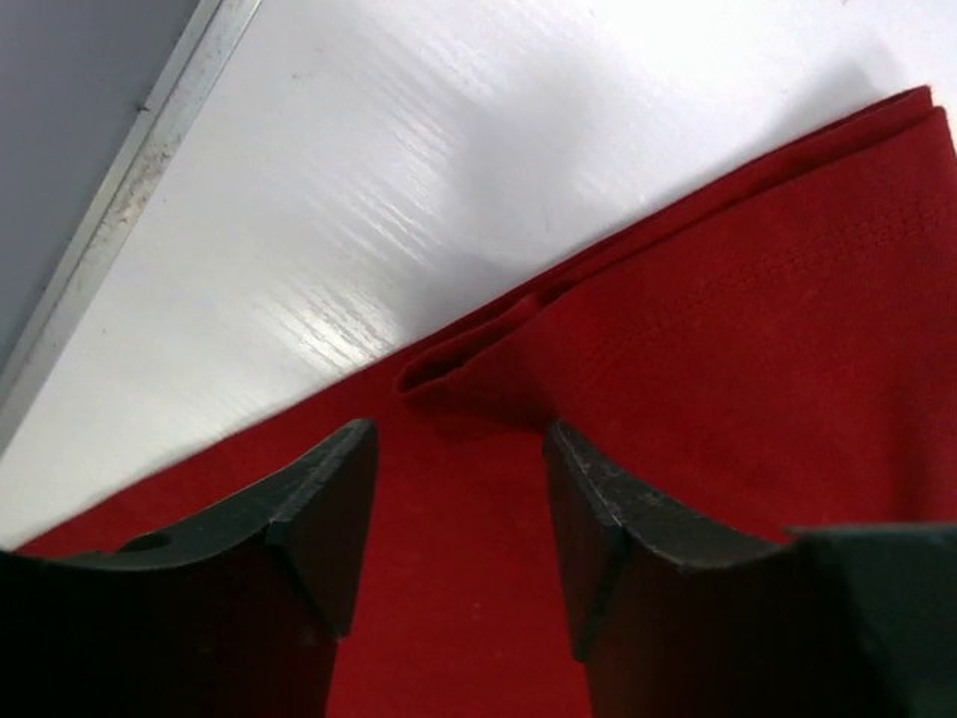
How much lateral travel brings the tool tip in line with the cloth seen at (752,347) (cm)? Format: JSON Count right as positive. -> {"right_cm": 7.7}
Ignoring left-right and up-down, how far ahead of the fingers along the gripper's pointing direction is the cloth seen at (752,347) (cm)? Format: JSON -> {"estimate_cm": 1.9}
